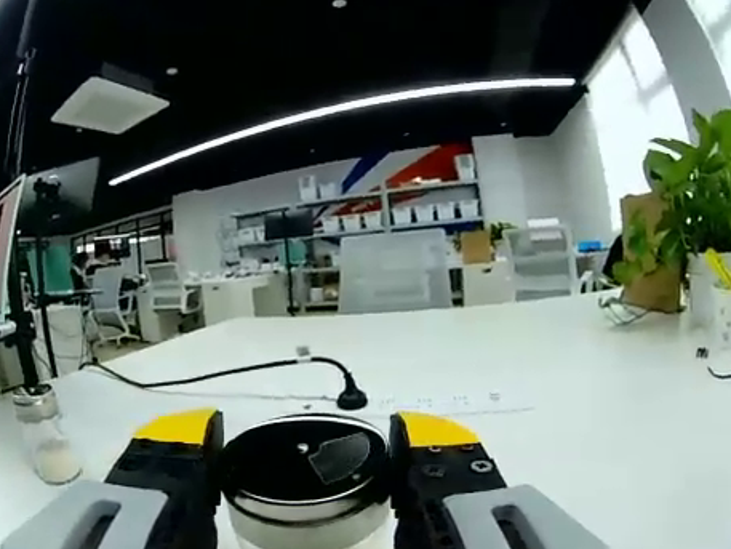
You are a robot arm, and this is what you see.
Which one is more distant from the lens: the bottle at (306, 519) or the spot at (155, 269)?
For the bottle at (306, 519) versus the spot at (155, 269), the deeper object is the spot at (155, 269).
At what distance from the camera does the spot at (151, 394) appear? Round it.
The range from the camera to the spot at (151, 394) is 0.4 m.
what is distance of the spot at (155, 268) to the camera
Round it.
The distance from the camera to the spot at (155, 268) is 3.3 m.
